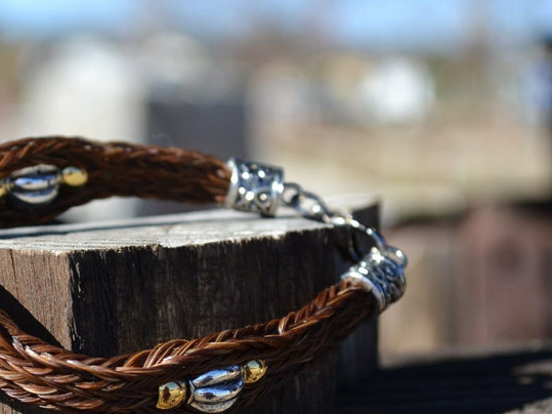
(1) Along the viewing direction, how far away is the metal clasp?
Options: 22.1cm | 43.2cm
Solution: 22.1cm
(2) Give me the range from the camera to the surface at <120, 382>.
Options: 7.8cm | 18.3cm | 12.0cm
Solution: 18.3cm
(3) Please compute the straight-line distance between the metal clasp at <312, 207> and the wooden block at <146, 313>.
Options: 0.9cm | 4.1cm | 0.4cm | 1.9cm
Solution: 4.1cm
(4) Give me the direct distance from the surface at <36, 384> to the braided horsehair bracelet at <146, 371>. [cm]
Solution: 1.5cm
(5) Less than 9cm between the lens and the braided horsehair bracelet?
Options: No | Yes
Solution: No
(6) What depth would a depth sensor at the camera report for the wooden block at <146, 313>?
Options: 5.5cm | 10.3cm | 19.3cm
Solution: 19.3cm
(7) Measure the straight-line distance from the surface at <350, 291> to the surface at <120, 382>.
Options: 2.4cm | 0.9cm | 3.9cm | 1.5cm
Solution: 3.9cm
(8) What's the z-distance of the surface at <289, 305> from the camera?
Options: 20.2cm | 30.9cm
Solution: 20.2cm
